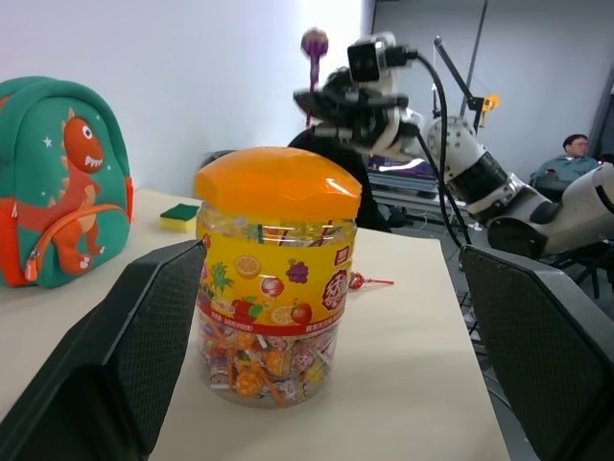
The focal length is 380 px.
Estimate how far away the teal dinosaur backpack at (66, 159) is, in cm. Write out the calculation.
Real span ≈ 24.6 cm
Edge pixels: (66, 82), (66, 281)
Span in the image = 281 - 82 = 199 px
Depth = focal length * real span / span in the image = 380 * 24.6 / 199 = 47.0 cm
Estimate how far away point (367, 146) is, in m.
0.379
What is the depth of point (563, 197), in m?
0.387
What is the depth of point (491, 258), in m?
0.087
